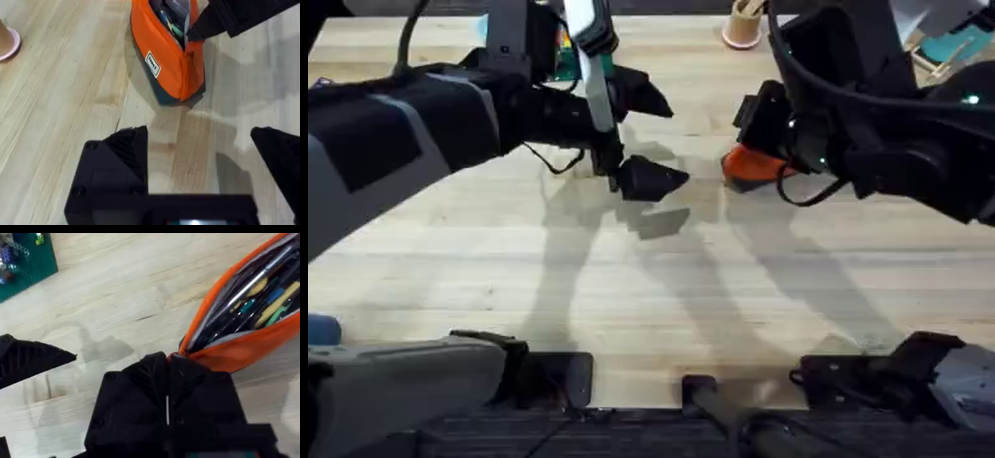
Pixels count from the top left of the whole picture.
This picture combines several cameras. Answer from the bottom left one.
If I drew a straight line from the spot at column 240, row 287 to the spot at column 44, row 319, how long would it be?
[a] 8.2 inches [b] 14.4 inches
b
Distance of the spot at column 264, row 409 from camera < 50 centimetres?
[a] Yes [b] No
a
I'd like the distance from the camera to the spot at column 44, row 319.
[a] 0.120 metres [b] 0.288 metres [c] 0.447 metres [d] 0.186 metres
c
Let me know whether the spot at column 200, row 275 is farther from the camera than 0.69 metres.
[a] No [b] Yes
a
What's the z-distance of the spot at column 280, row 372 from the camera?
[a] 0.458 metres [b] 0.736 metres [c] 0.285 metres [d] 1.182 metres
c
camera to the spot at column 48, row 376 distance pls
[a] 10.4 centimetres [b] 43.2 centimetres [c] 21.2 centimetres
b
